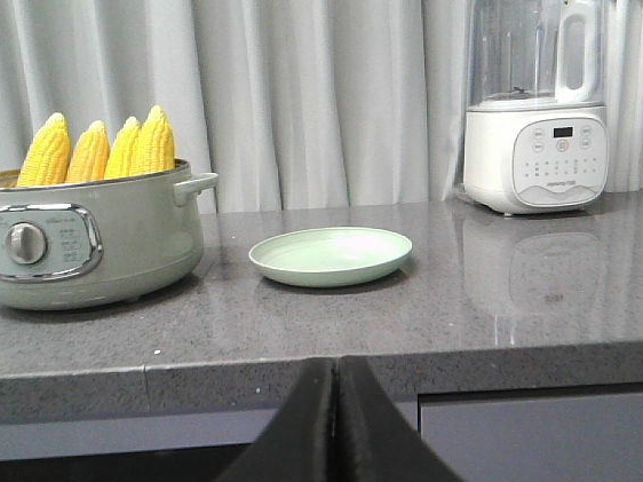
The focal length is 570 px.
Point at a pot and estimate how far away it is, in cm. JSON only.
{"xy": [92, 243], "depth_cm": 55.3}
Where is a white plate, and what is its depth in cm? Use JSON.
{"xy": [328, 257], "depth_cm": 71.9}
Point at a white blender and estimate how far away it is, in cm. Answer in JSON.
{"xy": [537, 145], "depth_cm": 85.4}
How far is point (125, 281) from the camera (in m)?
0.58
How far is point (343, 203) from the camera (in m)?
1.08
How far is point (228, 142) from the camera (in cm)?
106.1
